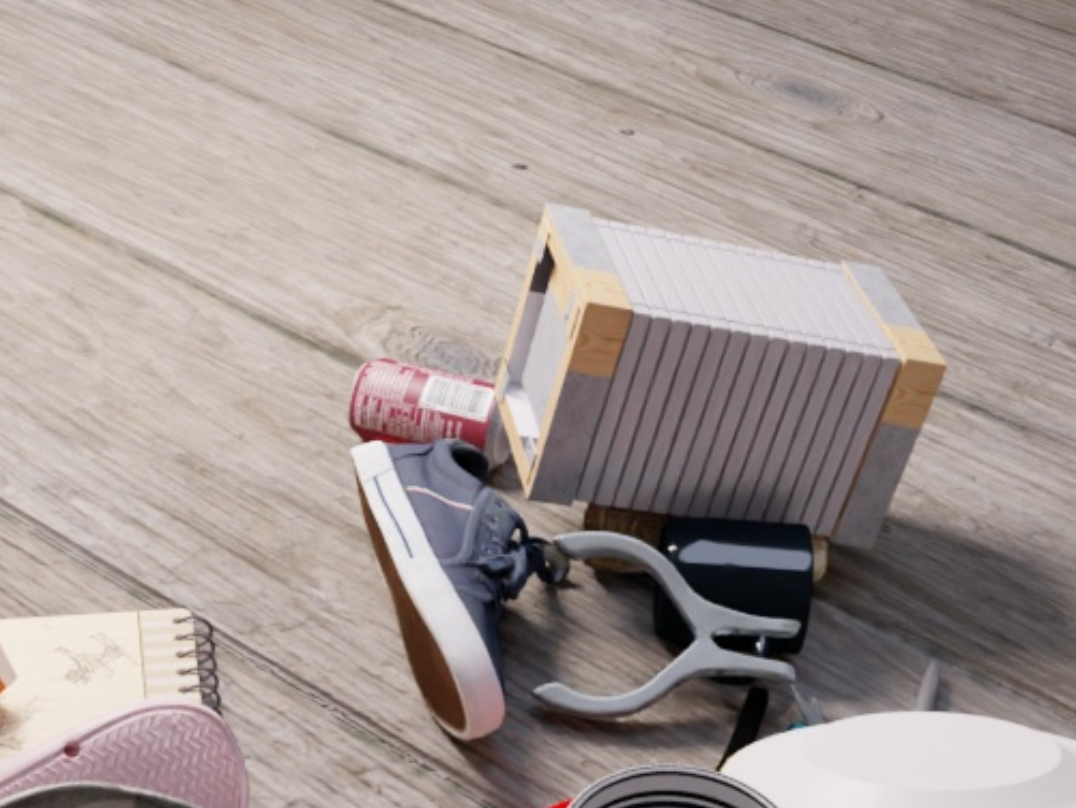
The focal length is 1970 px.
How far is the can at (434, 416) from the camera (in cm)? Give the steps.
Opposite edges: (349, 399), (499, 424)
Real size across the line of sight ≈ 11.1 cm
Apparent size = sqrt((499 - 349)^2 + (424 - 399)^2) = 152 px
Depth = focal length * real size / apparent size = 1970 * 11.1 / 152 = 143.9 cm
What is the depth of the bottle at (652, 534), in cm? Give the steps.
Opposite edges: (581, 526), (829, 551)
Real size across the line of sight ≈ 17.0 cm
Apparent size = sqrt((829 - 581)^2 + (551 - 526)^2) = 249 px
Depth = focal length * real size / apparent size = 1970 * 17.0 / 249 = 134.5 cm
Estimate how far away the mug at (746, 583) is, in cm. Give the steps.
Opposite edges: (652, 592), (814, 591)
Real size across the line of sight ≈ 10.4 cm
Apparent size = sqrt((814 - 652)^2 + (592 - 591)^2) = 162 px
Depth = focal length * real size / apparent size = 1970 * 10.4 / 162 = 126.5 cm
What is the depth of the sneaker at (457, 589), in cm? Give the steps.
Opposite edges: (382, 441), (476, 740)
Real size across the line of sight ≈ 19.8 cm
Apparent size = sqrt((476 - 382)^2 + (740 - 441)^2) = 313 px
Depth = focal length * real size / apparent size = 1970 * 19.8 / 313 = 124.6 cm
